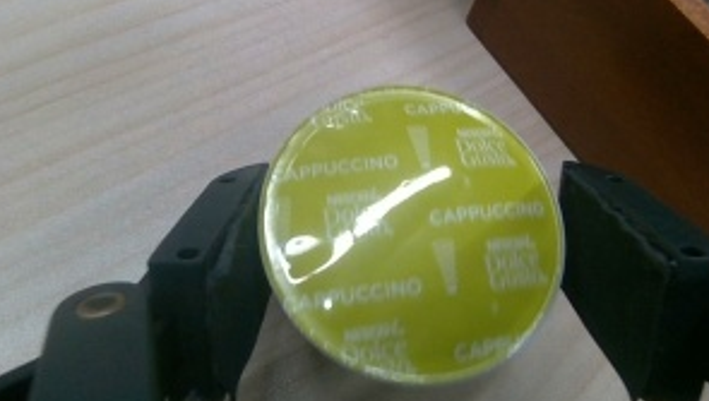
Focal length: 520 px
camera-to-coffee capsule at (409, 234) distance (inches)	3
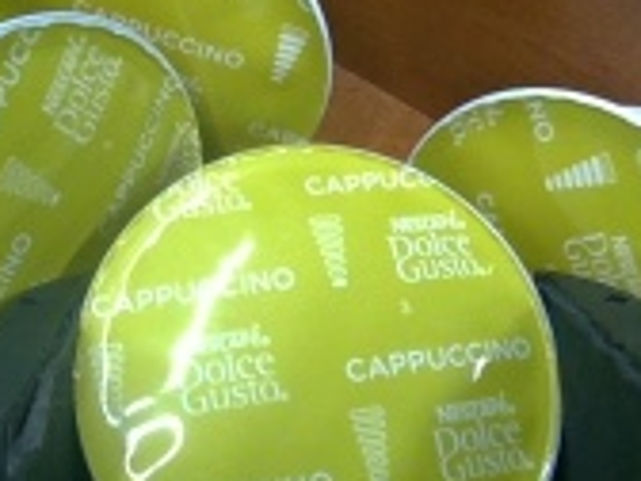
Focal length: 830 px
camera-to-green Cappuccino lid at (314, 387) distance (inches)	3
